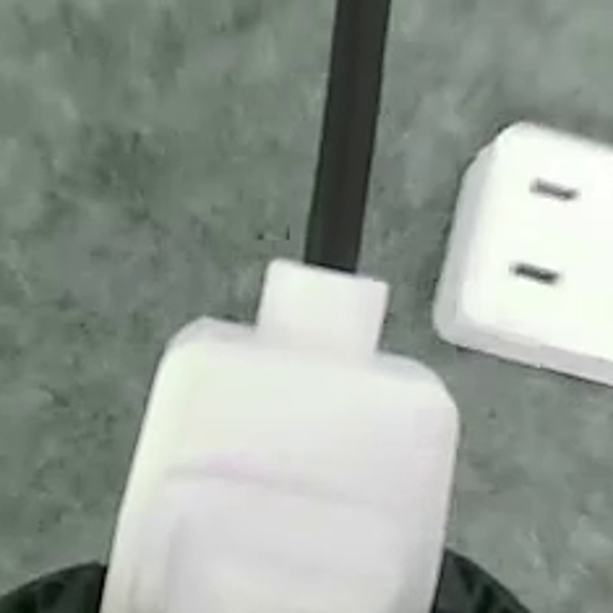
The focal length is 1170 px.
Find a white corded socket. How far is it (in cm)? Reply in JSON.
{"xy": [277, 470], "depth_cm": 11.7}
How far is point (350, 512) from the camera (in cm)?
11.7
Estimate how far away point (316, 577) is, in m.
0.12
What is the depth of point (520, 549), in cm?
17.7
